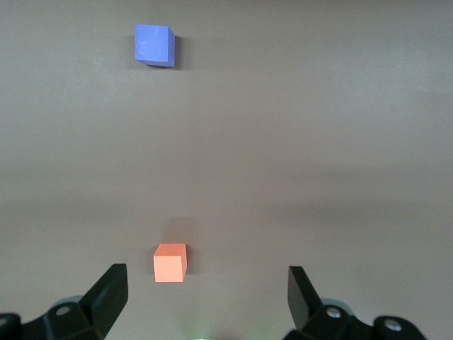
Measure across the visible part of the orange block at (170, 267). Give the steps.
Real span: about 8.4 cm
Edges: (170, 243), (170, 282)
Apparent span = 282 - 243 = 39 px
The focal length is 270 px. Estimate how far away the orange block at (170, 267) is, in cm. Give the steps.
Distance = focal length * real span / apparent span = 270 * 8.4 / 39 = 58.2 cm
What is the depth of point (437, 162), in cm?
59.6
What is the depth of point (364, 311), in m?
0.680
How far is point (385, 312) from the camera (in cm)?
68.0
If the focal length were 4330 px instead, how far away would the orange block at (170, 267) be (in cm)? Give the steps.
Distance = focal length * real span / apparent span = 4330 * 8.4 / 39 = 932.6 cm
